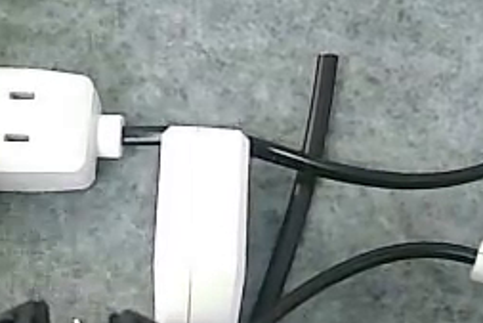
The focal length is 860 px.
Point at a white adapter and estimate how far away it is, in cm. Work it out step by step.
Pixel: (201, 224)
Opposite edges: (155, 234), (247, 239)
Apparent size = sqrt((247 - 155)^2 + (239 - 234)^2) = 92 px
Physical size ≈ 2.1 cm
Distance = focal length * physical size / apparent size = 860 * 2.1 / 92 = 19.6 cm
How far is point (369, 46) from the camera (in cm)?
24.0
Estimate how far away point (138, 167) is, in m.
0.235
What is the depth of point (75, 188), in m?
0.231
